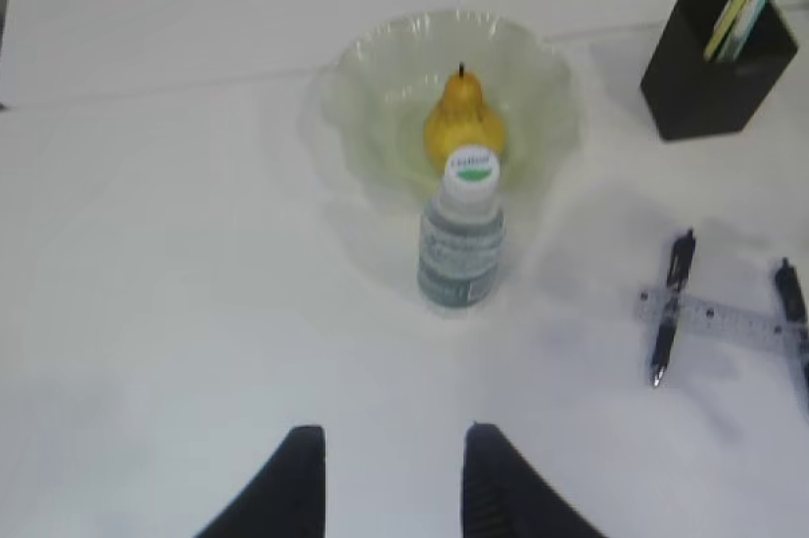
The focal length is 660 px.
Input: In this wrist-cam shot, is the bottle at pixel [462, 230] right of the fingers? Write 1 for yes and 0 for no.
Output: 1
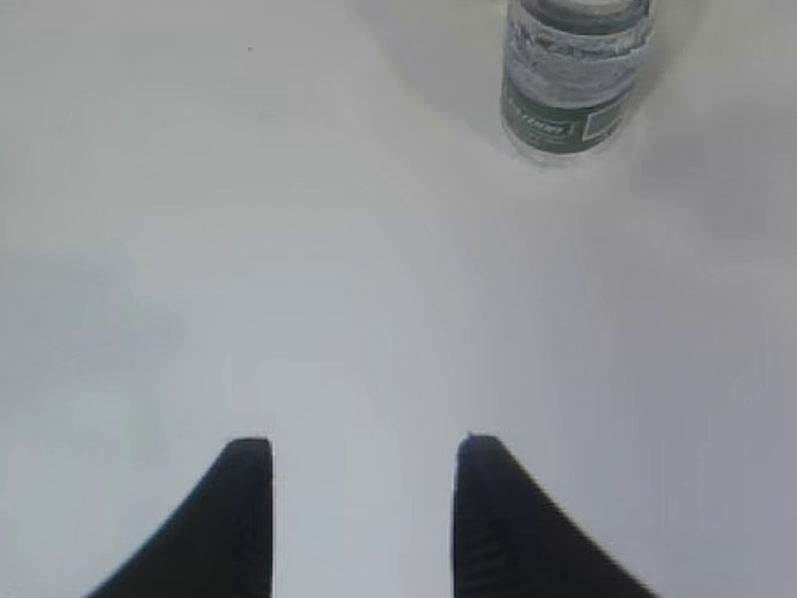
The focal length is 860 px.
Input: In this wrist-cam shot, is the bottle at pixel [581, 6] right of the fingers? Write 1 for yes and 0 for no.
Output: 1
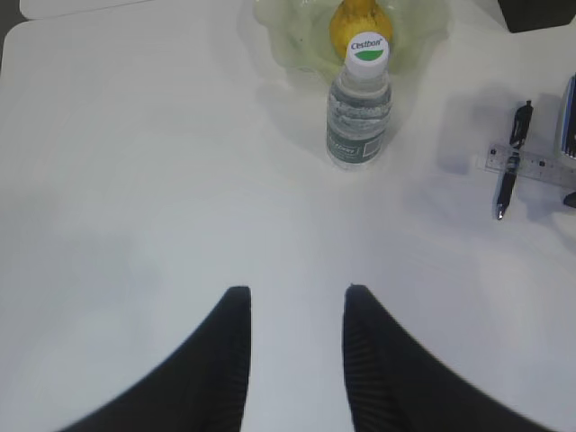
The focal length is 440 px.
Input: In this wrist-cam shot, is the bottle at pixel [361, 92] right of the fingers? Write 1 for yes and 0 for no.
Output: 1
